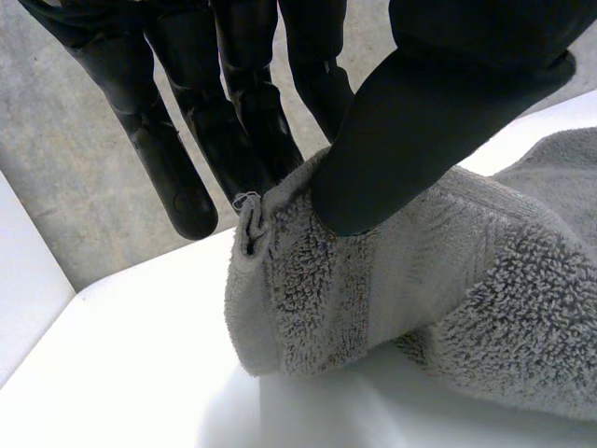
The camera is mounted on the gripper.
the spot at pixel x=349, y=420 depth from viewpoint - 21.1 cm
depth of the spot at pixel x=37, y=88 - 54.6 cm
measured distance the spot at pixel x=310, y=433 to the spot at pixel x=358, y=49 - 60.4 cm
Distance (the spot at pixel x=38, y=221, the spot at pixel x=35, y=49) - 26.3 cm
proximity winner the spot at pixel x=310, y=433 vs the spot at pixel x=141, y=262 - the spot at pixel x=310, y=433
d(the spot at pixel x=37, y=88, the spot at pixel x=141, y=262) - 31.3 cm
